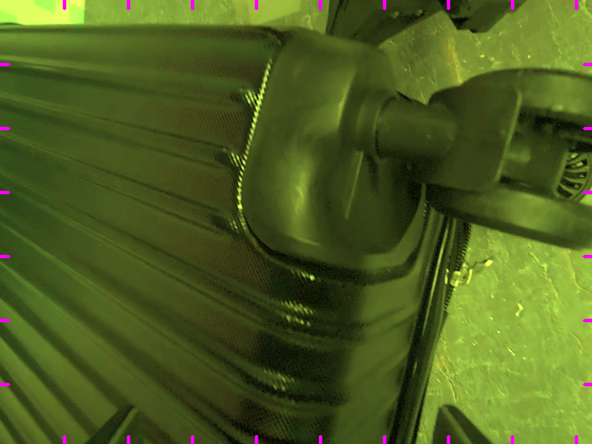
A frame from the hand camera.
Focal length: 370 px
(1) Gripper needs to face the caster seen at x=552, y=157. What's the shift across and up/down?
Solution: right: 3.2 inches / up: 2.1 inches
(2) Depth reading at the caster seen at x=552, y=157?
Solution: 4.4 inches
